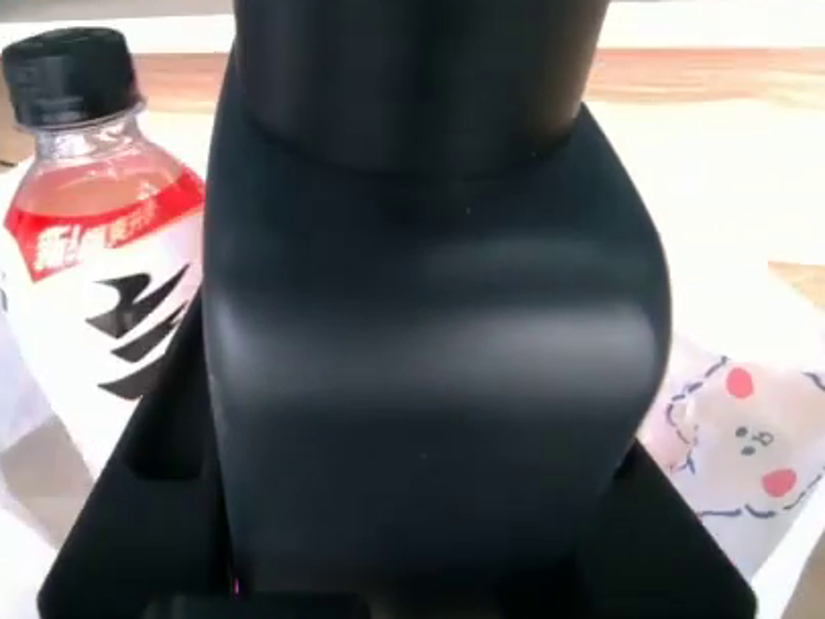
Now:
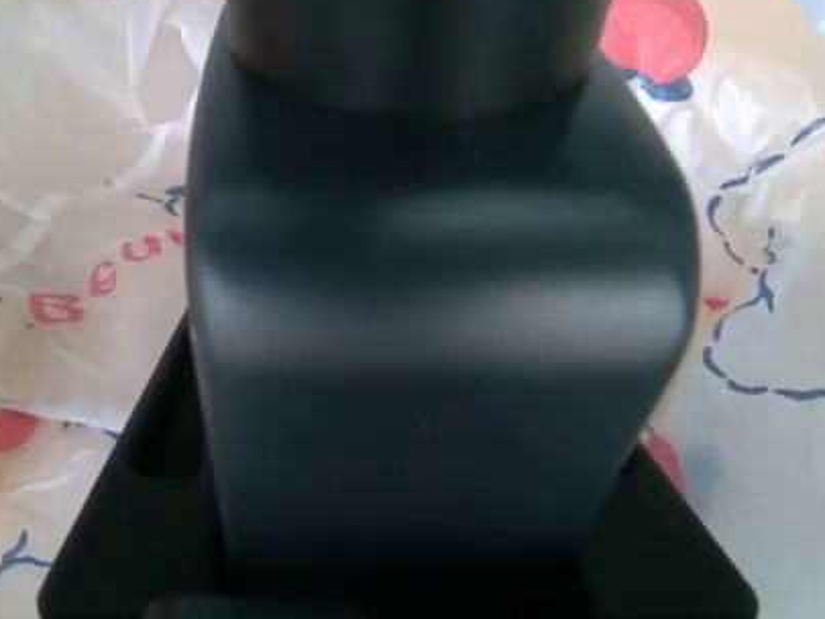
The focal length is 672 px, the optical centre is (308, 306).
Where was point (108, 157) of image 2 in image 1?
hidden
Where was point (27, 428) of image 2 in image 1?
hidden
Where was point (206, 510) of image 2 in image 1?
on the gripper
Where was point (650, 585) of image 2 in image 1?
on the gripper
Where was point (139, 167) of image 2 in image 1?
hidden
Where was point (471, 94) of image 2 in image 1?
on the gripper
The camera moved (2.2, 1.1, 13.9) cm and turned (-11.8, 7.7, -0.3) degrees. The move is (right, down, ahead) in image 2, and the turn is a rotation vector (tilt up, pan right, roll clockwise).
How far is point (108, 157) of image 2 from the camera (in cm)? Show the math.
In image 1: hidden, so can't triangulate
Depth by eye: about 22.7 cm
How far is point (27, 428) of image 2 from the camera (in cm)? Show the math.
In image 1: hidden, so can't triangulate
Depth by eye: about 15.2 cm
